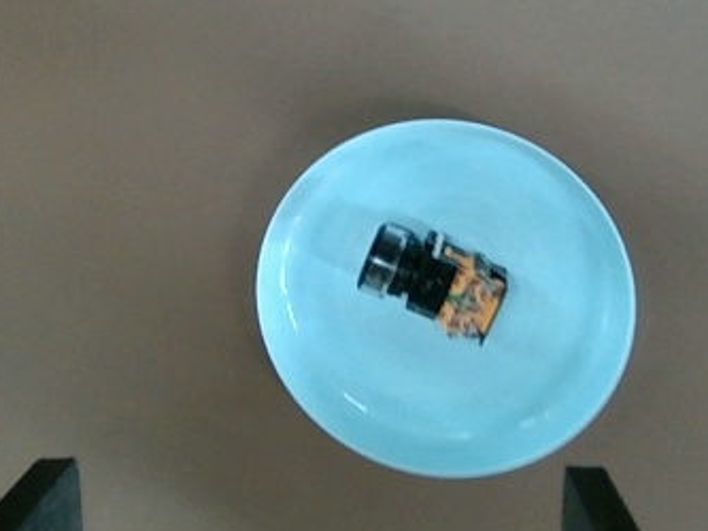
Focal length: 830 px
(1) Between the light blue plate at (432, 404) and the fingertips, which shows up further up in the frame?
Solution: the light blue plate at (432, 404)
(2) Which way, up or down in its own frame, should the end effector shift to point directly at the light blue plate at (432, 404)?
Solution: down
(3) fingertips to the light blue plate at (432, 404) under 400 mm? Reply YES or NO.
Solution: YES
